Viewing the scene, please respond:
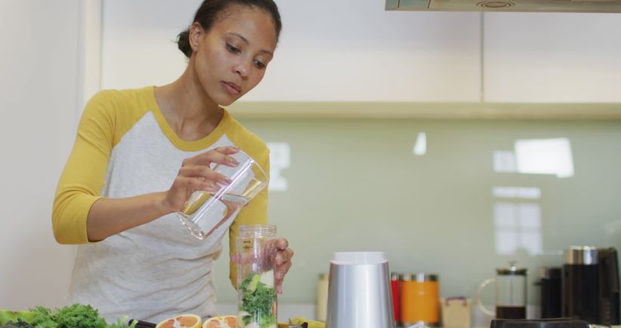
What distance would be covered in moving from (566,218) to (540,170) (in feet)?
0.66

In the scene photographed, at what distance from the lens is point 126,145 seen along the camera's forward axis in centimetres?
172

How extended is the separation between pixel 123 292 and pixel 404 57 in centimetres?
139

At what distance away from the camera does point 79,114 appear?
257cm

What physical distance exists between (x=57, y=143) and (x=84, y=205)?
123 cm

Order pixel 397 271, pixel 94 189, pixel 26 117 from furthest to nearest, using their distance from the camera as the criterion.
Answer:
1. pixel 397 271
2. pixel 26 117
3. pixel 94 189

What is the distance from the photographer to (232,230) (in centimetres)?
184

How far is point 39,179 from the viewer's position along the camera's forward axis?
2551 mm

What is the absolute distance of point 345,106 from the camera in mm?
2826

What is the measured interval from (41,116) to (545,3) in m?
1.60

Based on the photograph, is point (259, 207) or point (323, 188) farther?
point (323, 188)

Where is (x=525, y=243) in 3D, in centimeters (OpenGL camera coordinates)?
(79, -29, -304)

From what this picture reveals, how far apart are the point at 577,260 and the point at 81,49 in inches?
69.1

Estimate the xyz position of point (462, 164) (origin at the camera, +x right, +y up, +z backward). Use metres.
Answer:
(0.57, 0.00, -3.09)

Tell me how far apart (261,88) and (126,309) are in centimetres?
117

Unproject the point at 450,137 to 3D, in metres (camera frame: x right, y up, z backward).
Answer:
(0.53, 0.10, -3.10)

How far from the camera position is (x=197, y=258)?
180 cm

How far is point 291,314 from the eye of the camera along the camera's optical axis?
3019 millimetres

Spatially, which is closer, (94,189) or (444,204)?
(94,189)

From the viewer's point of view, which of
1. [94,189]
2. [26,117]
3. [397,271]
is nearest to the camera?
[94,189]

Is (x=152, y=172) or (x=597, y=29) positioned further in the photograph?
(x=597, y=29)

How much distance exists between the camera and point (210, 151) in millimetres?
1164

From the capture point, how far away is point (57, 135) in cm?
258
